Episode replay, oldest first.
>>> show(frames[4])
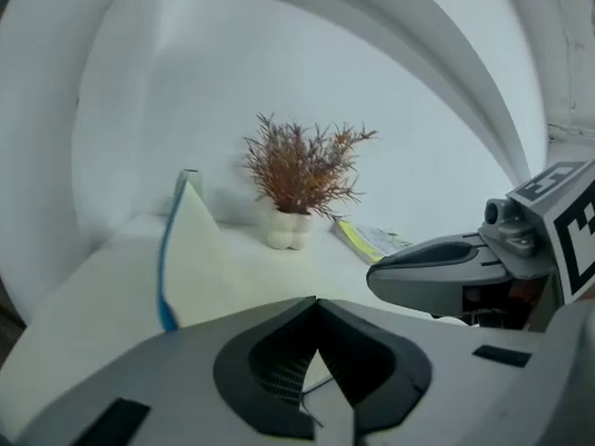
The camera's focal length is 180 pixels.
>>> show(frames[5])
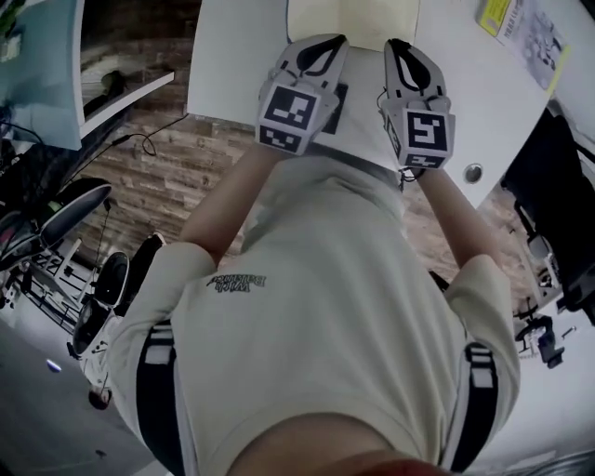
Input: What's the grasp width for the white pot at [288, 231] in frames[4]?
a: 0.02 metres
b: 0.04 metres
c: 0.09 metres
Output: c
